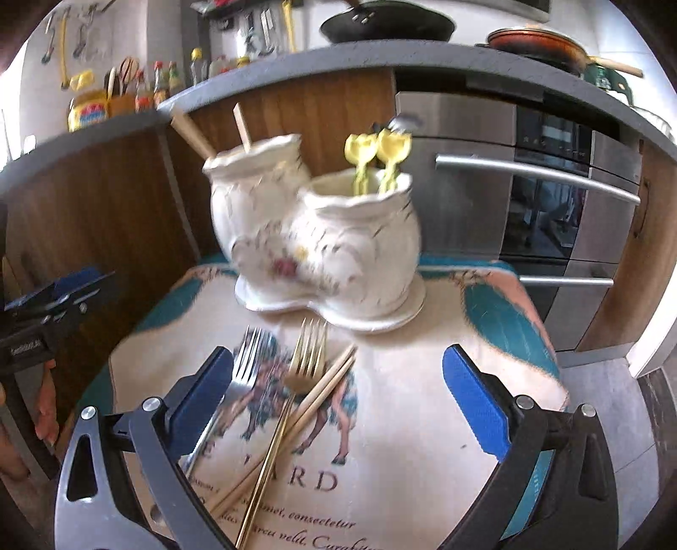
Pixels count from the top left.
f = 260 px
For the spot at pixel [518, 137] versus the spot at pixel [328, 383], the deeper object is the spot at pixel [518, 137].
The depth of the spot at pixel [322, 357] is 201 mm.
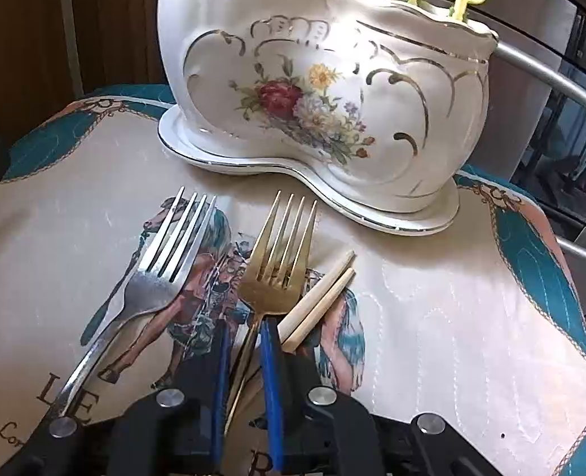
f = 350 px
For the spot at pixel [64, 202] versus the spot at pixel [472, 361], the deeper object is the spot at pixel [64, 202].
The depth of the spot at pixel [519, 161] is 406 mm.
